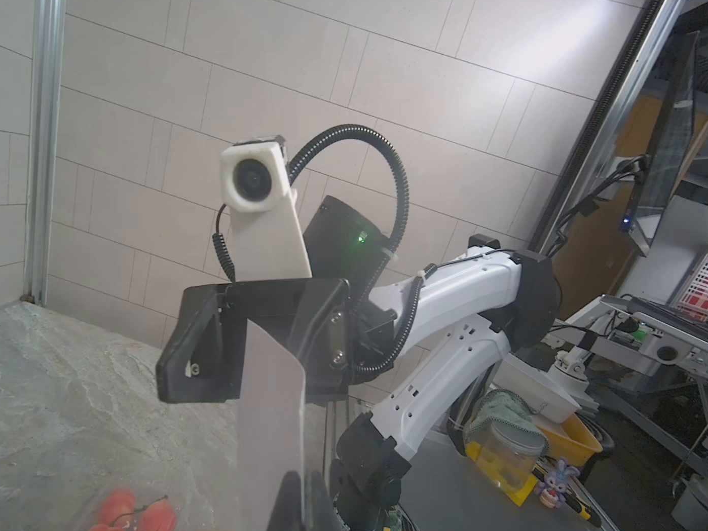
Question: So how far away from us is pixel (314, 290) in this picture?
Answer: Roughly 19.0cm

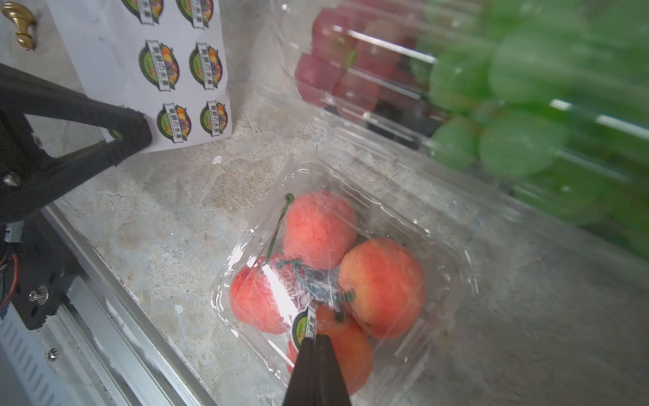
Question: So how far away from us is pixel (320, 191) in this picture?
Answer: Roughly 14.0cm

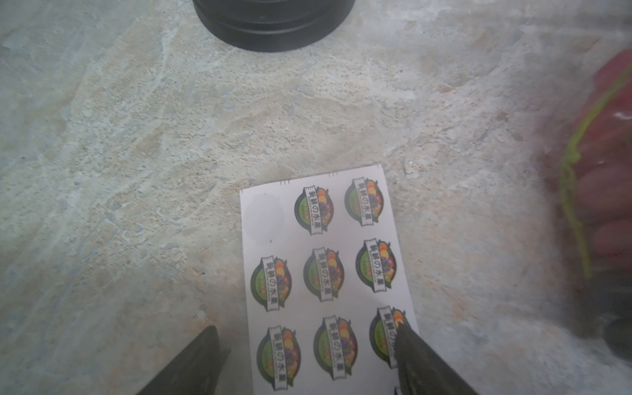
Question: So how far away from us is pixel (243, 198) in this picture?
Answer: Roughly 11.3cm

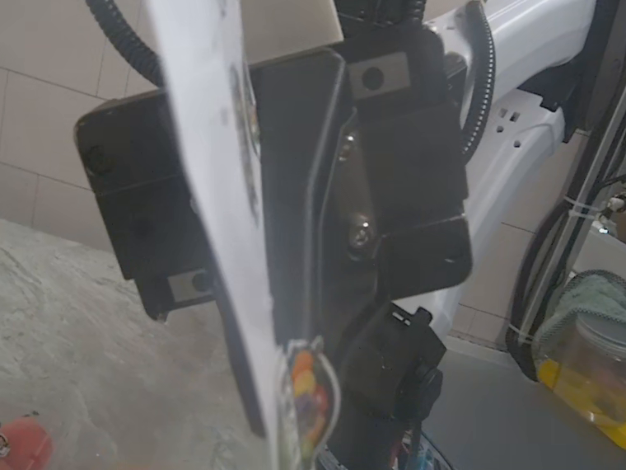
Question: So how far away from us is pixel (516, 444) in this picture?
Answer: Roughly 58.0cm

